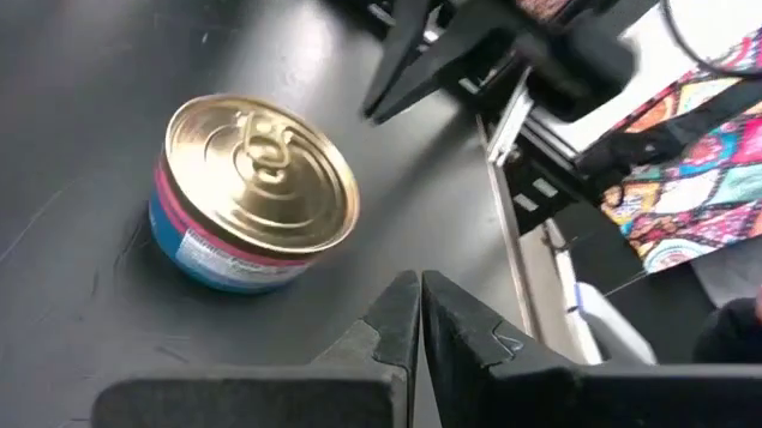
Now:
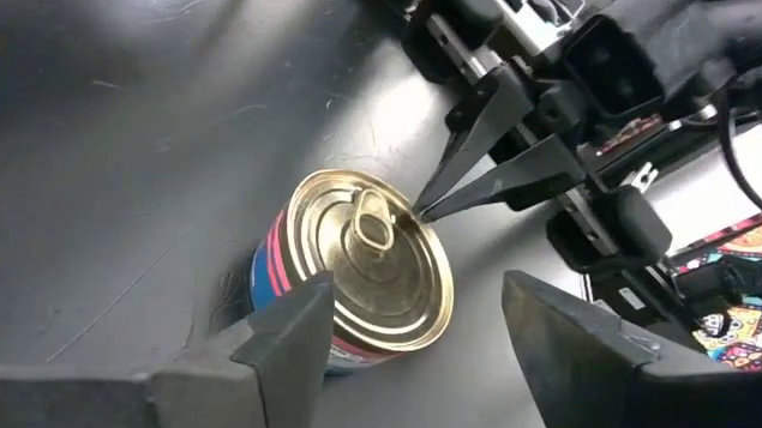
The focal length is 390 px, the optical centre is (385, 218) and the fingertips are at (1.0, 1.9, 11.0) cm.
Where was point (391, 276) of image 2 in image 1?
[293, 190]
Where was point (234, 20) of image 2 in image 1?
out of view
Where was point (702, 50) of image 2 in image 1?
out of view
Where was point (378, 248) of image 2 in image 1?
[274, 167]
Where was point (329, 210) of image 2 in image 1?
[215, 136]
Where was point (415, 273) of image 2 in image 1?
[317, 184]
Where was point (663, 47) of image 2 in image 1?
out of view
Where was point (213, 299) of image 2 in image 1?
[119, 245]
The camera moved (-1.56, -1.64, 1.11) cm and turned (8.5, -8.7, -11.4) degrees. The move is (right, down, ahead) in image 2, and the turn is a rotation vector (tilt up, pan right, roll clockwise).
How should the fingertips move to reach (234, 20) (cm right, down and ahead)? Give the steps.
Match in image 1: out of view, so can't triangulate
Depth ≈ 26.1 cm
Right of the camera ≈ -10.2 cm
Down from the camera ≈ -13.4 cm
From the fingertips = (right, down, depth) - fingertips = (-10.2, -13.4, 26.1) - (1.0, 1.9, 11.0) = (-11.2, -15.3, 15.1) cm
Between the fingers? no
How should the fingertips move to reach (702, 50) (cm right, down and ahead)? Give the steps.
Match in image 1: out of view, so can't triangulate
Depth ≈ 15.3 cm
Right of the camera ≈ 12.6 cm
Down from the camera ≈ -6.7 cm
From the fingertips = (right, down, depth) - fingertips = (12.6, -6.7, 15.3) - (1.0, 1.9, 11.0) = (11.6, -8.6, 4.3) cm
Between the fingers? no
